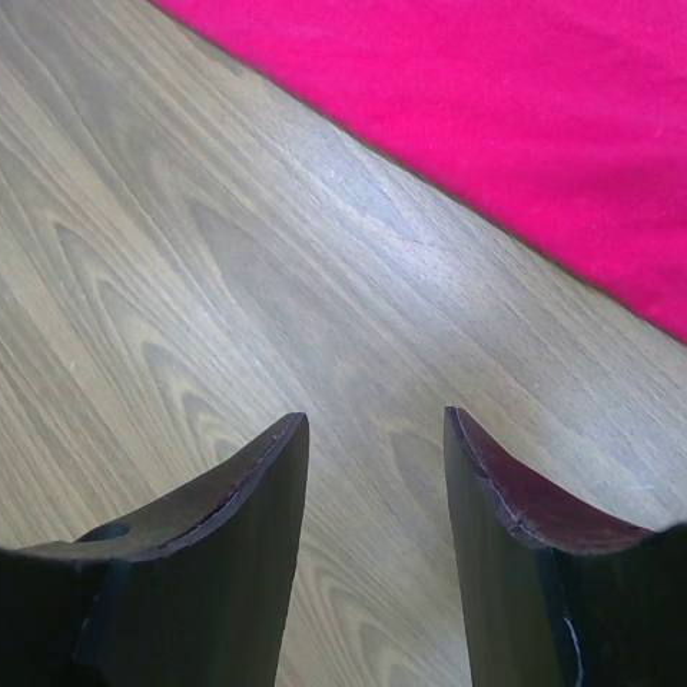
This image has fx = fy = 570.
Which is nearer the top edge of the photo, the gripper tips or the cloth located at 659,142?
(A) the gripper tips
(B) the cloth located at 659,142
B
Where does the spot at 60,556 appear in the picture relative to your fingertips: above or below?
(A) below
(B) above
A
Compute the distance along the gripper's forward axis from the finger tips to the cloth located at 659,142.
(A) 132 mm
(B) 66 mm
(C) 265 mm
A
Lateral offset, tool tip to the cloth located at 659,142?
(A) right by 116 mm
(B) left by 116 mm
A
